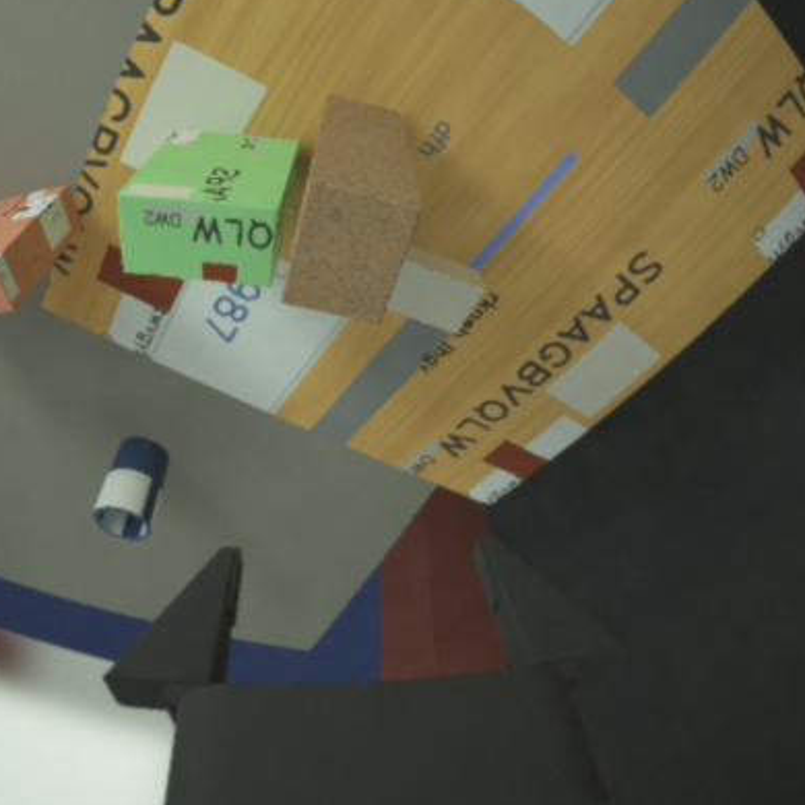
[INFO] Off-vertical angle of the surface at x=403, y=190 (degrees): 0
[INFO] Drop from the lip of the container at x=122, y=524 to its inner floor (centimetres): 7.0
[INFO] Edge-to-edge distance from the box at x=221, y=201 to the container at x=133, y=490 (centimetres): 22.2
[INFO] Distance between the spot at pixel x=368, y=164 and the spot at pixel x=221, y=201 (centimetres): 6.1
